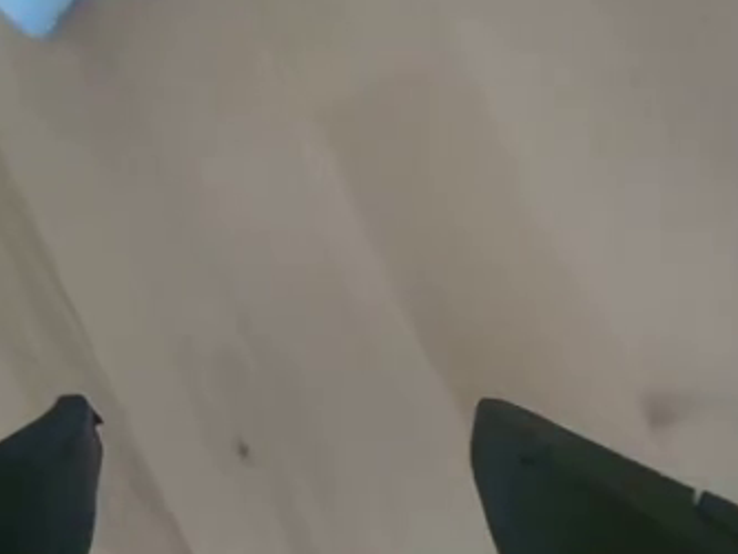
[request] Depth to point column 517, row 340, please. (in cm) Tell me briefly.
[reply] Around 21.8 cm.
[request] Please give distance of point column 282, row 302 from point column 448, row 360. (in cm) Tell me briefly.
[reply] Roughly 5.2 cm.
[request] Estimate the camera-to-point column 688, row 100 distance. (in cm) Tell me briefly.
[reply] Roughly 21.8 cm from the viewpoint.
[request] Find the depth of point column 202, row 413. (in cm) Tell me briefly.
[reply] Its depth is about 21.8 cm.
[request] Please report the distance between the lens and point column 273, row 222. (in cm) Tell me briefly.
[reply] Point column 273, row 222 sits about 21.7 cm away.
